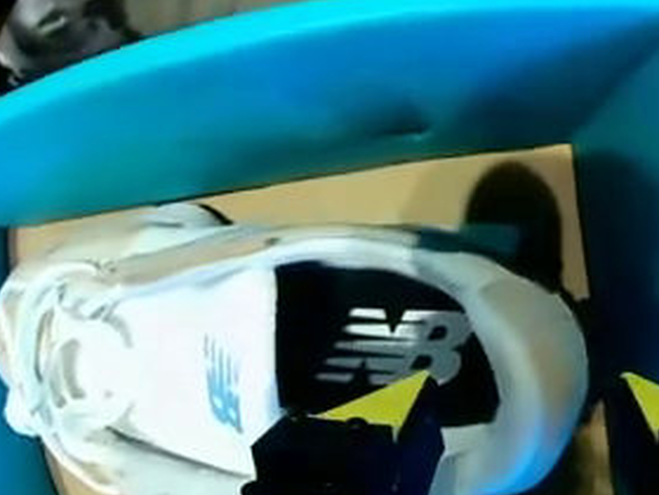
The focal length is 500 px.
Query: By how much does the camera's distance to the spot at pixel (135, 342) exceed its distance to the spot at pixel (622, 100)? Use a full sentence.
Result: The range offset of the spot at pixel (135, 342) beyond the spot at pixel (622, 100) is 3.3 centimetres.
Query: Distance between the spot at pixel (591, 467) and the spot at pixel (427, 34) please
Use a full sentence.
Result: The estimated distance from the spot at pixel (427, 34) to the spot at pixel (591, 467) is 20.9 centimetres.
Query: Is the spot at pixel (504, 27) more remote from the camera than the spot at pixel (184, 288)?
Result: No.
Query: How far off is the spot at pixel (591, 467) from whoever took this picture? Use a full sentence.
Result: Measured from the camera, the spot at pixel (591, 467) is 19.8 centimetres away.
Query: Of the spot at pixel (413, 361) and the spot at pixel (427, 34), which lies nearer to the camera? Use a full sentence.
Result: For the spot at pixel (413, 361) versus the spot at pixel (427, 34), closer to the camera is the spot at pixel (427, 34).
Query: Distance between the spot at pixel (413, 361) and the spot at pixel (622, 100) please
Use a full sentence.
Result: The straight-line distance between the spot at pixel (413, 361) and the spot at pixel (622, 100) is 11.7 centimetres.
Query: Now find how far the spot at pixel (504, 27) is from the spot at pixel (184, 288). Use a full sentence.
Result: The vector from the spot at pixel (184, 288) to the spot at pixel (504, 27) has a length of 11.5 centimetres.
